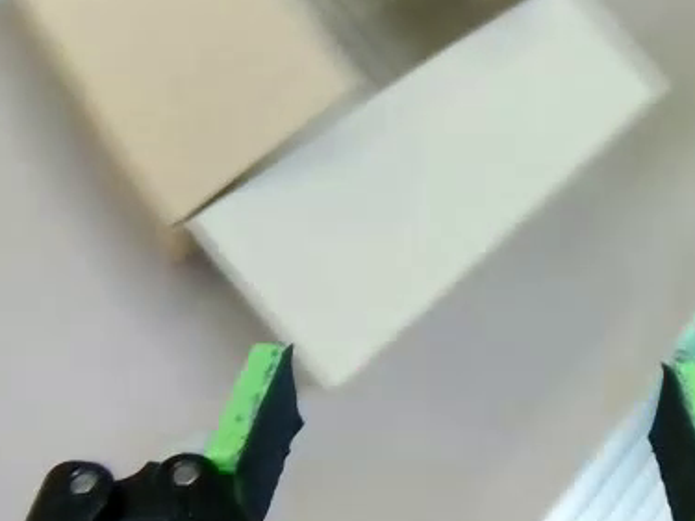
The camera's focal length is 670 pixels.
Q1. As seen in the photo, which lies farther from the camera: the point at [375, 321] or the point at [354, 421]? Answer in a sentence.
A1. Between the point at [375, 321] and the point at [354, 421], the more distant from the lens is the point at [354, 421].

Q2. Check the photo: how much farther is the point at [649, 468] than the point at [458, 301]? Answer in a sentence.
A2. Subtracting the depth of the point at [458, 301] from that of the point at [649, 468] gives 186 mm.

Q3. What's the camera's distance to the point at [223, 143]? Answer in a sentence.
A3. The image puts the point at [223, 143] at a depth of 373 mm.

Q4. What is the distance between the camera and the point at [519, 364]? Answer in a sentence.
A4. Looking through the camera, the point at [519, 364] is about 530 mm away.

Q5. Find the depth of the point at [479, 332]. Tell me briefly.
A5. The point at [479, 332] sits 524 mm from the camera.

Q6. How far from the point at [375, 321] is the point at [458, 301]? Answer in a sentence.
A6. The distance separating the point at [458, 301] and the point at [375, 321] is roughly 168 mm.

